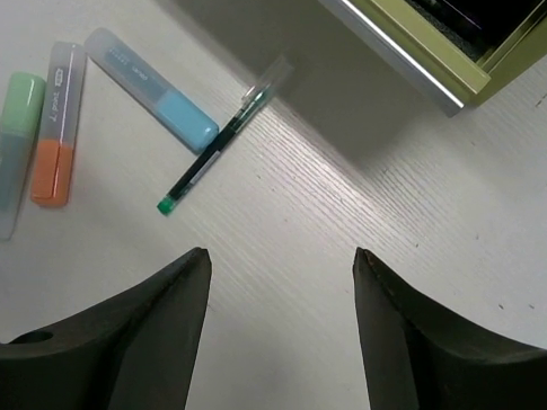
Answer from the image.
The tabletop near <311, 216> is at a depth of 316 mm.
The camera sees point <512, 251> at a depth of 306 mm.
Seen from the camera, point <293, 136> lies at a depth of 322 mm.
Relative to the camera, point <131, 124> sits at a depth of 329 mm.
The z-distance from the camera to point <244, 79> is 328 mm.
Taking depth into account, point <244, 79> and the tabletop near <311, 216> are 113 mm apart.
